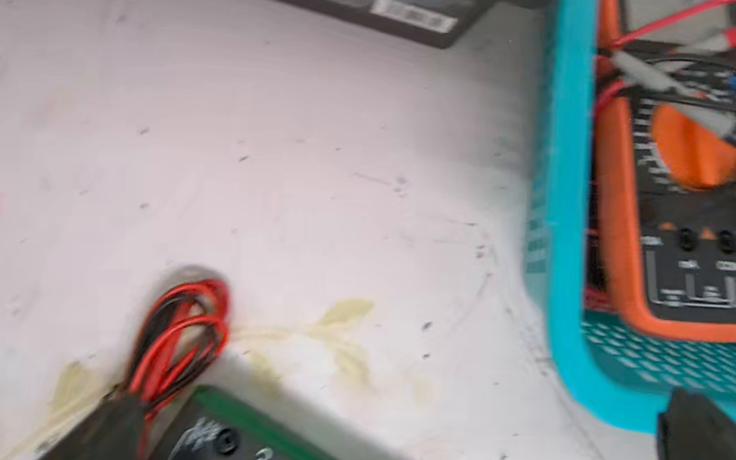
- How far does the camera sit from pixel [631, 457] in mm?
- about 317 mm
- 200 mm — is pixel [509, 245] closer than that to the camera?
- nope
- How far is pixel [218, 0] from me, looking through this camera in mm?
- about 297 mm
